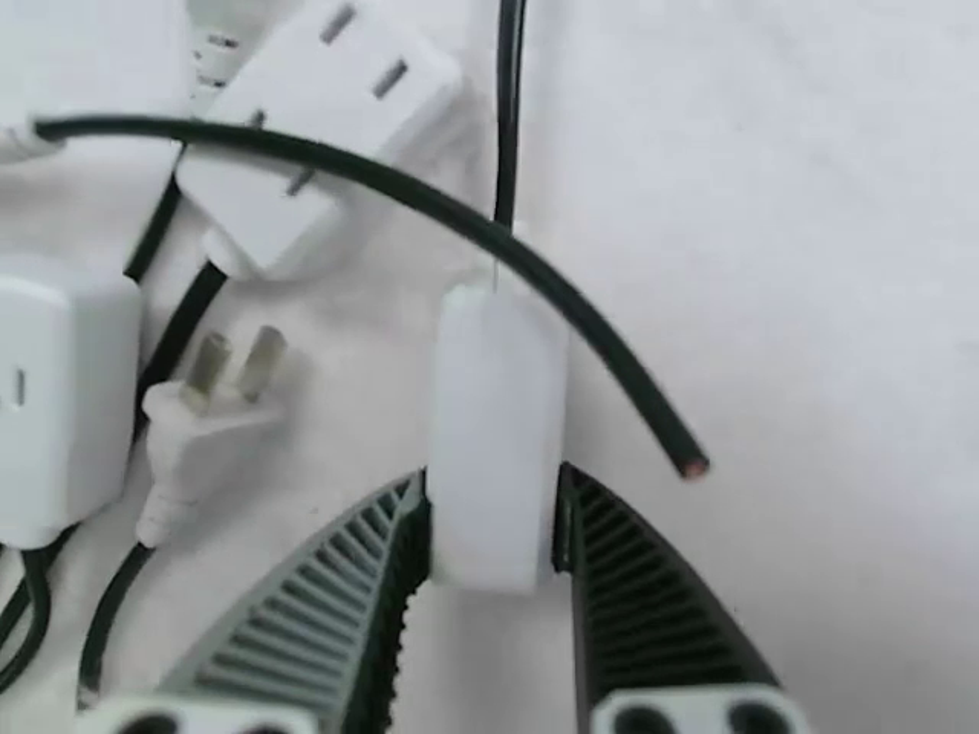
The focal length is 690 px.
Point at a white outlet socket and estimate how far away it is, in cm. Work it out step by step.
Position in the image: (493, 428)
Endpoints: (430, 423), (564, 437)
Apparent size = sqrt((564 - 430)^2 + (437 - 423)^2) = 135 px
Real size ≈ 2.3 cm
Depth = focal length * real size / apparent size = 690 * 2.3 / 135 = 11.8 cm
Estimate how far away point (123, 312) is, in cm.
13.8
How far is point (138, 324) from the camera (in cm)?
14.2
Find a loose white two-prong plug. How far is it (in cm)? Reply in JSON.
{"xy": [207, 410], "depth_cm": 13.1}
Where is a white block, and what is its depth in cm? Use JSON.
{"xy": [63, 398], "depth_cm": 13.2}
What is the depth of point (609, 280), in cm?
12.3
